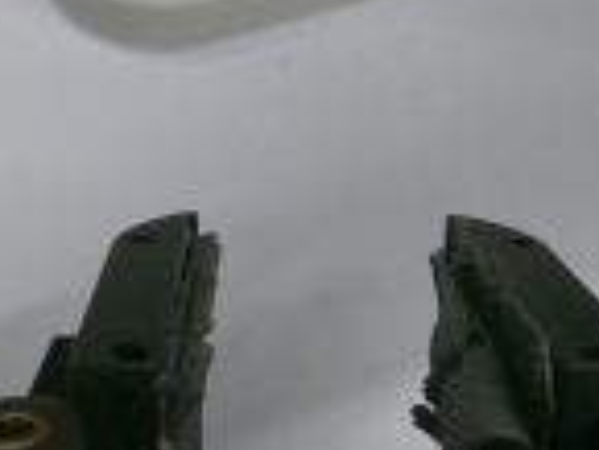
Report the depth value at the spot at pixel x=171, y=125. Relative to the camera, the spot at pixel x=171, y=125 sits at a depth of 16.3 cm.
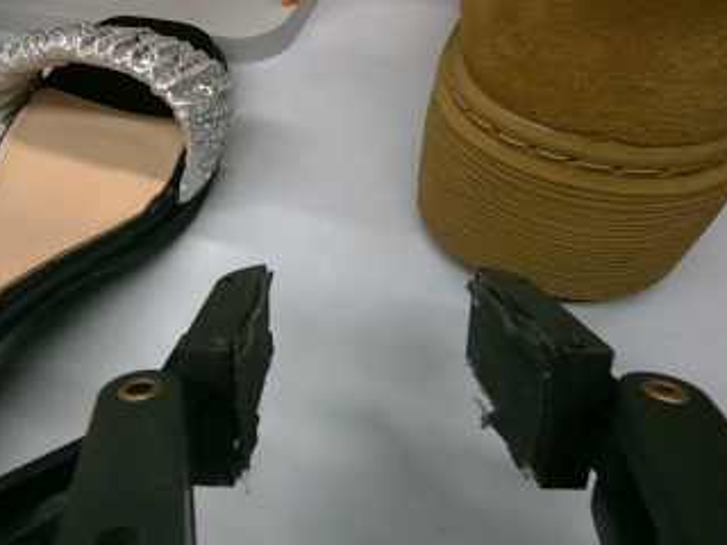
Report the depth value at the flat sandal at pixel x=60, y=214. Relative to the camera, the flat sandal at pixel x=60, y=214 sits at a depth of 14.4 cm.
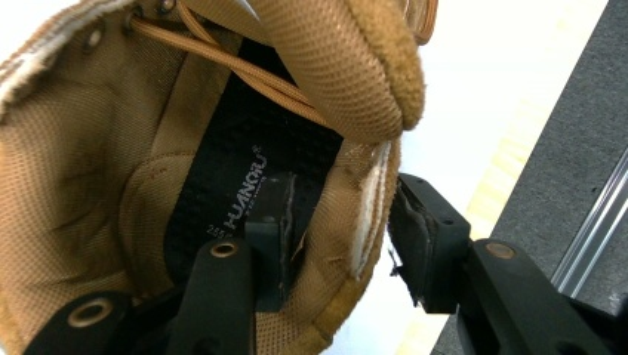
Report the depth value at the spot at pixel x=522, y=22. Relative to the camera, the spot at pixel x=522, y=22 sits at a depth of 20.8 cm.
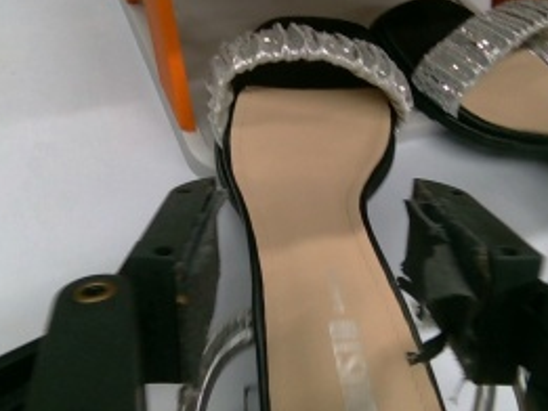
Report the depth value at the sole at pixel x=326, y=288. Relative to the camera, the sole at pixel x=326, y=288 sits at a depth of 14.7 cm.
